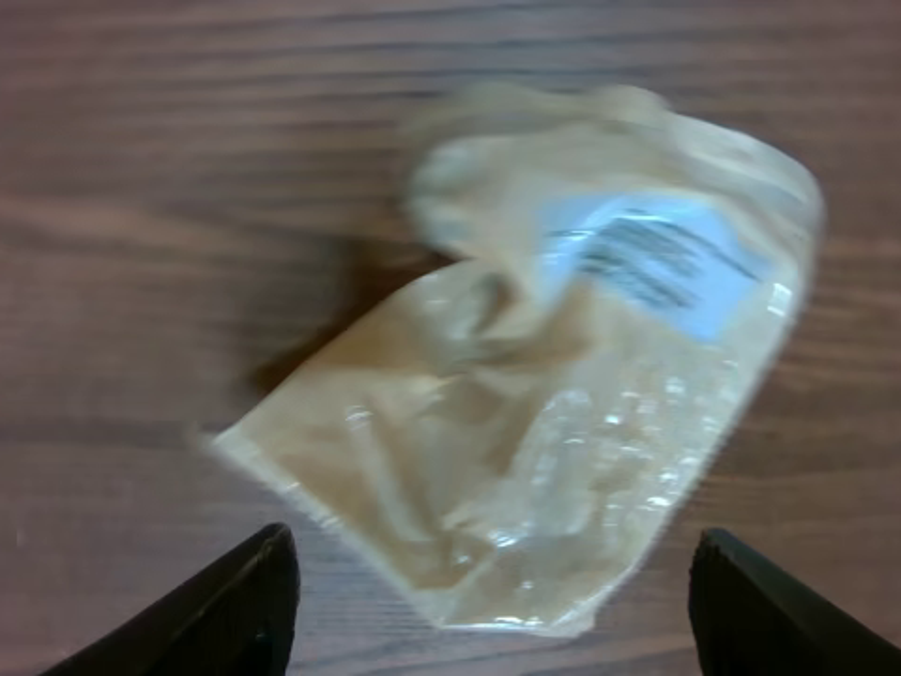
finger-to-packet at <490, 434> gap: 77 mm
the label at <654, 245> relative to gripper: 42 mm to the right, then 26 mm up, then 85 mm forward
